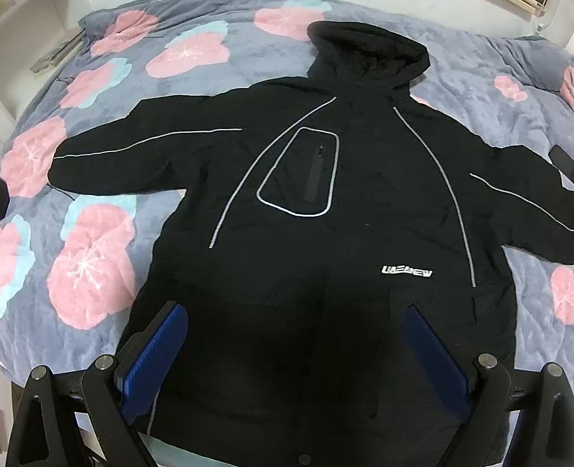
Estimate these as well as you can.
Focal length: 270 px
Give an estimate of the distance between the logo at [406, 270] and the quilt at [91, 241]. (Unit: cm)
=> Measured in 3D, the distance from the logo at [406, 270] to the quilt at [91, 241] is 50.7 cm.
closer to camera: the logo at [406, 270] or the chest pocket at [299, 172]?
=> Comparing the logo at [406, 270] and the chest pocket at [299, 172], the smaller distance from the camera belongs to the logo.
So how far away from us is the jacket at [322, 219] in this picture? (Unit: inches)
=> The jacket at [322, 219] appears at a camera distance of 14.9 in.
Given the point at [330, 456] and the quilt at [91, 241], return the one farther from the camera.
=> Of the point at [330, 456] and the quilt at [91, 241], the camera is farther from the quilt at [91, 241].
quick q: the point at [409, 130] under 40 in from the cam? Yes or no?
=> Yes
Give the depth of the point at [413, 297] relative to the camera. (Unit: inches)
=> Relative to the camera, the point at [413, 297] sits at a depth of 12.8 in.
